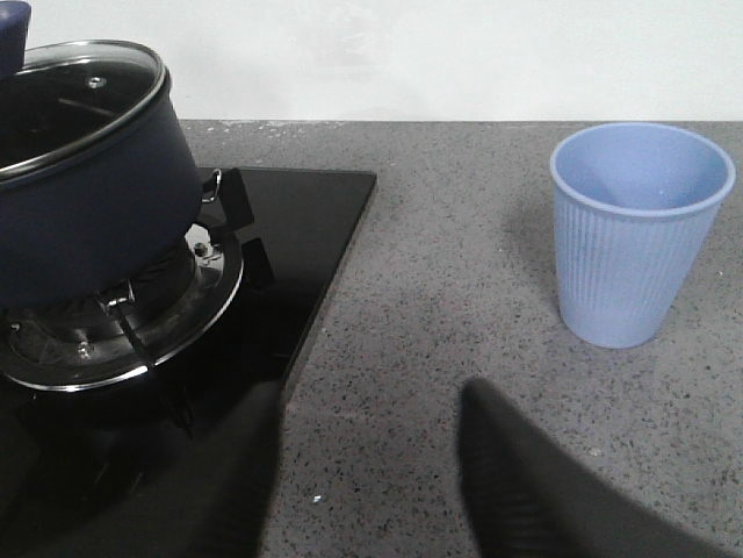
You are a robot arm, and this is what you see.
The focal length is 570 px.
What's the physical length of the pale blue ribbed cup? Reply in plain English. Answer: Looks like 4.7 inches.
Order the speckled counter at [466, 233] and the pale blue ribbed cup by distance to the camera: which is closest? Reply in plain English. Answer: The pale blue ribbed cup is nearer.
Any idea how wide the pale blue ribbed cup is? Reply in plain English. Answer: I'd say 3.0 inches.
